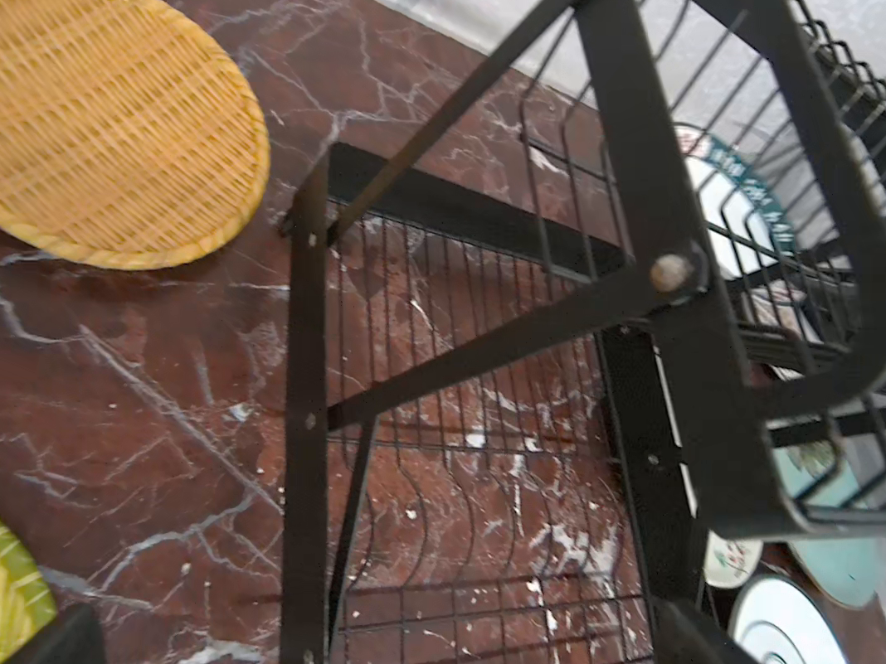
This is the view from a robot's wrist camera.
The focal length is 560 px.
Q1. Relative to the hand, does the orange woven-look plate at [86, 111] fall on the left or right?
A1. left

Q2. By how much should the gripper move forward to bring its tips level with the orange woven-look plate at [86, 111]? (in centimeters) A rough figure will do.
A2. around 27 cm

